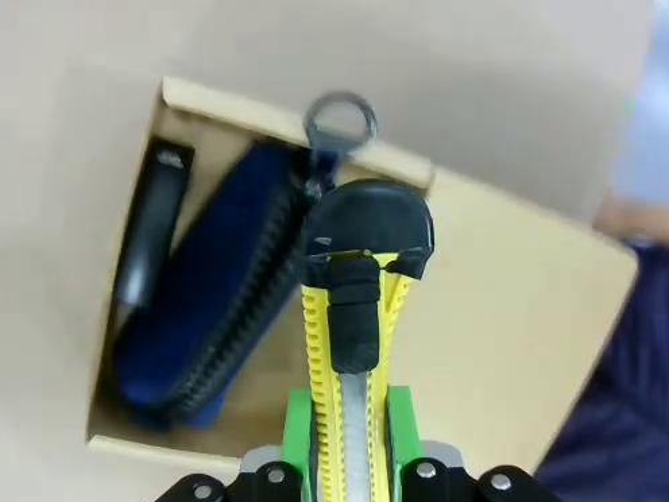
[request] Say whether the surface at [324, 250] sits closer to the lens than the surface at [251, 433] does.
[reply] Yes.
[request] Say whether the surface at [260, 172] sits closer to the lens than the surface at [283, 105] does.
[reply] Yes.
[request] Say whether the surface at [4, 66] sits closer to the lens than the surface at [534, 122] does.
[reply] Yes.
[request] How far from the camera would you say the surface at [138, 402] is? Give it in cm. Reply in plain English.
[reply] That's 30.8 cm.
[request] what is distance between the surface at [260, 172] and the surface at [324, 250]
Give it in cm. Reply in plain English.
[reply] About 19.7 cm.
